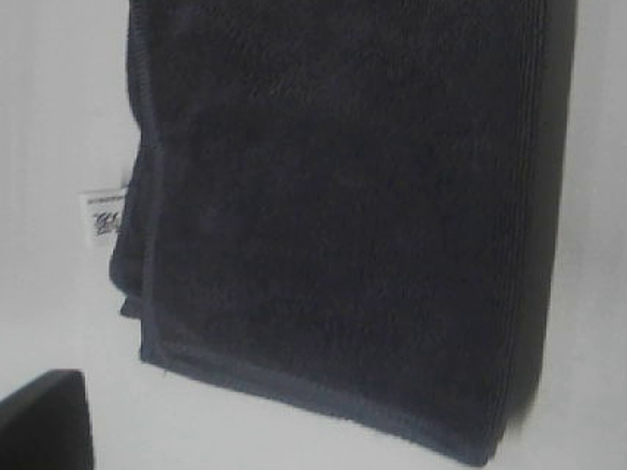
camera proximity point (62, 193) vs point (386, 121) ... point (386, 121)
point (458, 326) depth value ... 0.215 m
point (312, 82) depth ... 0.234 m
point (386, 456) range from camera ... 0.243 m
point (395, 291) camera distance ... 0.225 m
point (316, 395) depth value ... 0.250 m
